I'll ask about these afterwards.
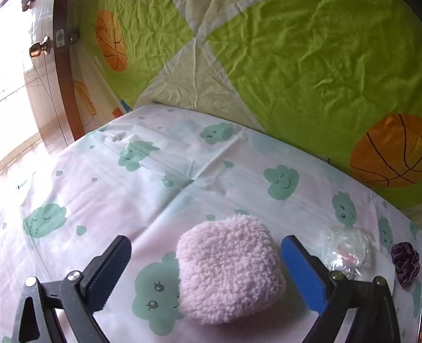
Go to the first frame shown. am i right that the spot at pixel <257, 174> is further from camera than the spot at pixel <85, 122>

no

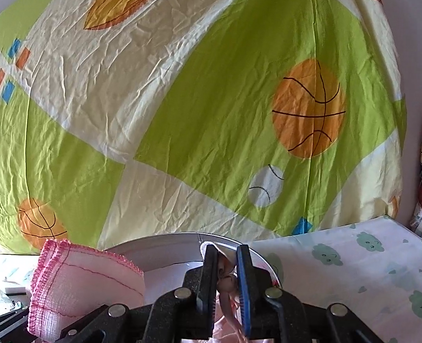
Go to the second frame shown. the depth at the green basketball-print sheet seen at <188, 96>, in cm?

30.3 cm

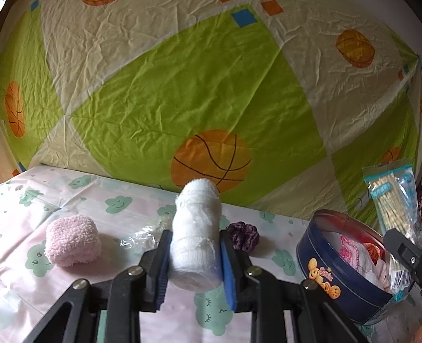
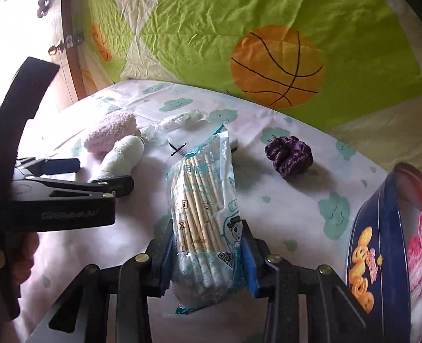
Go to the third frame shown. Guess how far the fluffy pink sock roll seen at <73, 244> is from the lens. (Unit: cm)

14.8 cm

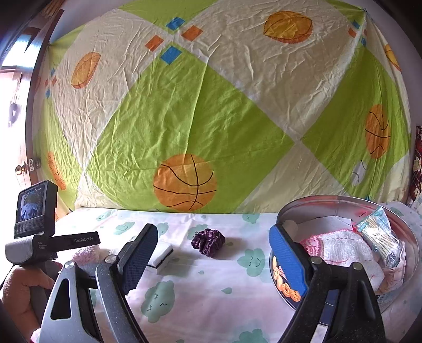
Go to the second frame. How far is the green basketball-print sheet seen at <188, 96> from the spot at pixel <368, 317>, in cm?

37.6 cm

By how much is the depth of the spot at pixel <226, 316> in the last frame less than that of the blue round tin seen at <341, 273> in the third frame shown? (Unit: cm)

3.4 cm

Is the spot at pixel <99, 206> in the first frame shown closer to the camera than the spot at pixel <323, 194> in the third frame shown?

yes

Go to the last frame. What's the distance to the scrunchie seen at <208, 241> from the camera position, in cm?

25.2 cm

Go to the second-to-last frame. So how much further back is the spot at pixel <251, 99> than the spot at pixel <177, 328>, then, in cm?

21.9 cm

